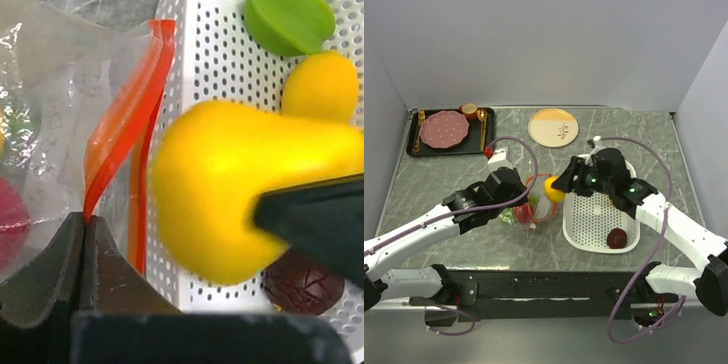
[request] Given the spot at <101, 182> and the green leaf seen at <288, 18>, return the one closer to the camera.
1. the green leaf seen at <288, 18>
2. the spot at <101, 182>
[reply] 2
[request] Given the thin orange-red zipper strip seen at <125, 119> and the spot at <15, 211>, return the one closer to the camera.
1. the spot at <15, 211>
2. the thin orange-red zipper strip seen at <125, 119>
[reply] 2
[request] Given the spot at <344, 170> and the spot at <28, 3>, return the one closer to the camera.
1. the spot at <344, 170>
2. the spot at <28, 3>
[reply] 1
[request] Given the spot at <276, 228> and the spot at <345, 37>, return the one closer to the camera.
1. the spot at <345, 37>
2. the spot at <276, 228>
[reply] 2
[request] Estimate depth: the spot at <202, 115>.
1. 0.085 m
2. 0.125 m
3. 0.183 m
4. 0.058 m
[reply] 3
